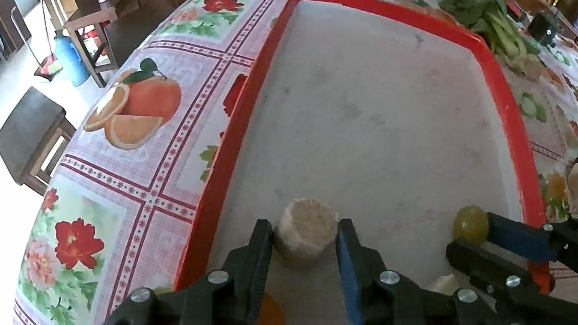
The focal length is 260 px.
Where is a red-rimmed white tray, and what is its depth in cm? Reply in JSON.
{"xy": [371, 108], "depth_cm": 17.8}
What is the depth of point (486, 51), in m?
0.201
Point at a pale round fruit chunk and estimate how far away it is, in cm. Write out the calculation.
Location: (307, 226)
Edges: (283, 258), (324, 204)
Size in the image = sqrt((324 - 283)^2 + (258 - 204)^2) = 68 px
Actual size: about 3.1 cm
Distance from the camera = focal length * actual size / size in the image = 260 * 3.1 / 68 = 11.9 cm
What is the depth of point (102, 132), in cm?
14.5
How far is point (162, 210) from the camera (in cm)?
13.1
